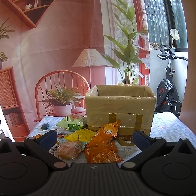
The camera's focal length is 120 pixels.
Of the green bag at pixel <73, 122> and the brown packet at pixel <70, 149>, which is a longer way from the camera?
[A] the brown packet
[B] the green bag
B
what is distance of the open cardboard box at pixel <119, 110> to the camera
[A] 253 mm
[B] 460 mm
B
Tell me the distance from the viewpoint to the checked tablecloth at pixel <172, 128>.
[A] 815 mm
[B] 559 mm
B
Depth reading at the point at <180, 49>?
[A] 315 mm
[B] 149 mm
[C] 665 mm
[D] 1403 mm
D
